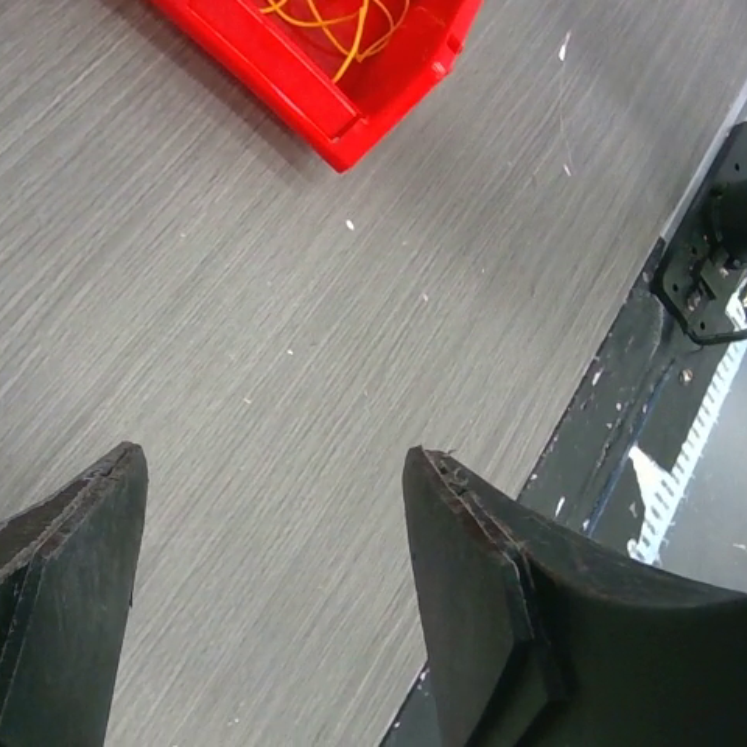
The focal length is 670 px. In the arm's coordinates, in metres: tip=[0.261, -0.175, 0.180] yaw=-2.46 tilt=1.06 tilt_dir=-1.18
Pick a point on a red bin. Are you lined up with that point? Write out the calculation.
Red bin: pixel (280, 58)
Going straight down, the gripper lands at: (116, 455)
Gap right in the picture ≈ 0.059 m
Gap up in the picture ≈ 0.180 m
Picture right, in the arm's axes = (cos(yaw), sin(yaw)) = (cos(-2.46), sin(-2.46)) = (-0.777, -0.630)
Picture up, in the arm's axes = (-sin(yaw), cos(yaw)) = (0.630, -0.777)
Move = gap right · picture right + gap up · picture up = 0.059 · (-0.777, -0.630) + 0.180 · (0.630, -0.777) = (0.068, -0.177) m
Goal = tip + move = (0.261, -0.175) + (0.068, -0.177) = (0.329, -0.352) m
Length of the move = √(0.068² + (-0.177)²) = 0.190 m
Lined up (within 0.02 m)? 0.190 ≥ 0.02, so no
